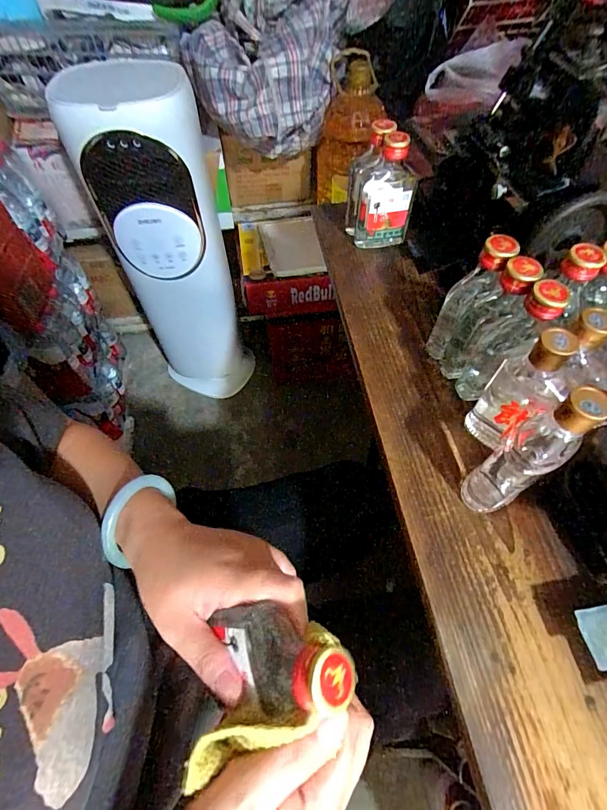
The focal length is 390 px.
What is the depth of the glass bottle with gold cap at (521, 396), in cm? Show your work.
Edges: (465, 428), (578, 341)
Physical span ≈ 11.9 cm
Span in the image = √((578 - 465)² + (428 - 341)²) = 143 px
Distance from the camera = focal length · physical span / span in the image = 390 · 11.9 / 143 = 32.5 cm
